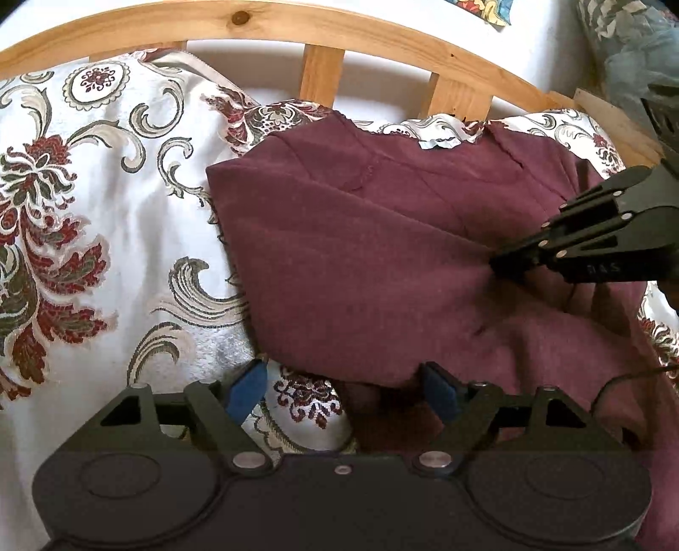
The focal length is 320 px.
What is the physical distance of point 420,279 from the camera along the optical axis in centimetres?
18.3

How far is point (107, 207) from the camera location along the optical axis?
158 mm

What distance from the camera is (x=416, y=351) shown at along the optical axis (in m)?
0.159

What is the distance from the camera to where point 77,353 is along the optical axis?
113mm

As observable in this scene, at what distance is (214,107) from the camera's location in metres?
0.246

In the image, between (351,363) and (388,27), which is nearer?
(351,363)

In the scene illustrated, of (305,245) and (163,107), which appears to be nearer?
(305,245)

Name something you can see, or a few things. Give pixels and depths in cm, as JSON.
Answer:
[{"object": "floral bedspread", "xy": [106, 220], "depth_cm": 15.4}, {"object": "wooden headboard", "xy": [322, 74], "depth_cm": 31.2}]

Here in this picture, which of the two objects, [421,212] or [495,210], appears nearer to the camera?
[421,212]

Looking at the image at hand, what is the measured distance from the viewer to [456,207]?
0.778 feet

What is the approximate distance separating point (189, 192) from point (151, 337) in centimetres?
12.0

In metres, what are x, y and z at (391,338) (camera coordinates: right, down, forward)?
(0.024, 0.023, 0.159)

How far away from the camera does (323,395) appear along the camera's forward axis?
0.143m

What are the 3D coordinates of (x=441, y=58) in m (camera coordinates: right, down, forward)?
(0.133, -0.319, 0.331)

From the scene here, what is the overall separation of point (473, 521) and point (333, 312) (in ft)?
0.407

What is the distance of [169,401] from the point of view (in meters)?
0.084

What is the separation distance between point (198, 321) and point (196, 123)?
0.633 ft

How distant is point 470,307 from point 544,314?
67 millimetres
